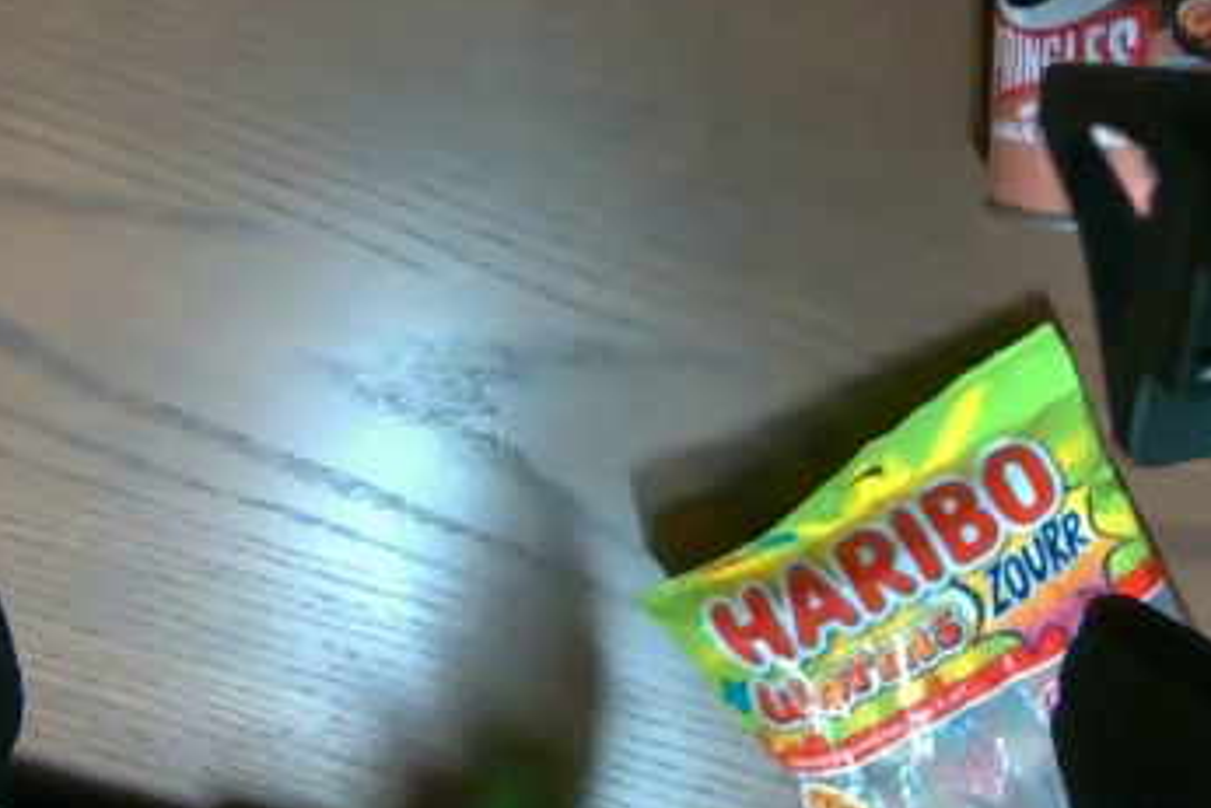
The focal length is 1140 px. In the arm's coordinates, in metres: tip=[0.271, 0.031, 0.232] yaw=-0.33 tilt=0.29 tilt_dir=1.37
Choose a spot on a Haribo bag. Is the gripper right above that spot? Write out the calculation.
Haribo bag: at (880, 627)
Spot straight below the gripper: (554, 228)
Error right in the picture ~ 0.095 m
Error up in the picture ~ -0.111 m
Picture right, in the arm's axes = (cos(yaw), sin(yaw)) = (cos(-0.33), sin(-0.33)) = (0.946, -0.324)
Picture up, in the arm's axes = (-sin(yaw), cos(yaw)) = (0.324, 0.946)
Move = error right * picture right + error up * picture up = 0.095 * (0.946, -0.324) + (-0.111) * (0.324, 0.946) = (0.054, -0.136) m
New position = tip + move = (0.271, 0.031) + (0.054, -0.136) = (0.325, -0.105) m
Distance to move = sqrt(0.054**2 + (-0.136)**2) = 0.146 m
Lined up (within 0.02 m)? 0.146 >= 0.02, so no
